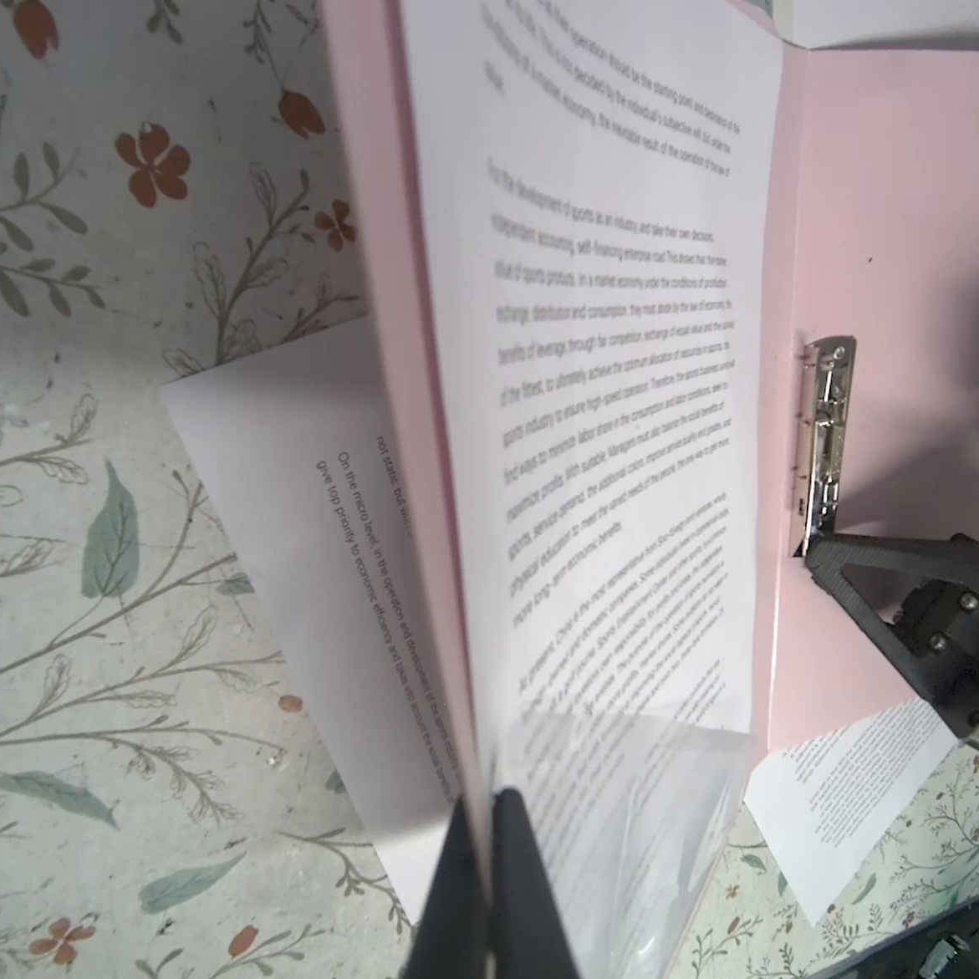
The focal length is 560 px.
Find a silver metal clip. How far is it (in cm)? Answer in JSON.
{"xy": [832, 353], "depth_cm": 23.8}
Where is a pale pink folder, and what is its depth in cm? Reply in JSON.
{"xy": [961, 169], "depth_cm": 23.0}
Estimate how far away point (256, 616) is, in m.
0.174
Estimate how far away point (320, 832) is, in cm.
20.0
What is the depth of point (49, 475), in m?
0.144
